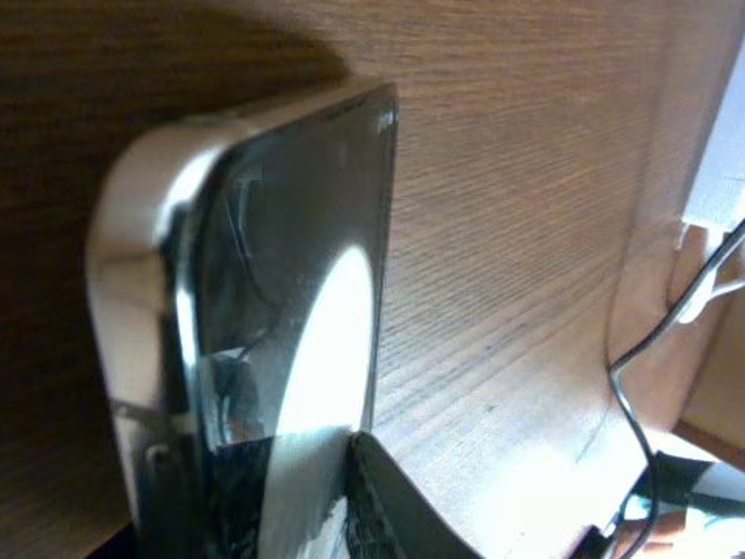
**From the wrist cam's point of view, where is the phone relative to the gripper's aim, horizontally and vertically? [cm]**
Adjust 0.7 centimeters left and 5.0 centimeters up.

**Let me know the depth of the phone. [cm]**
Maybe 5.9 centimeters.

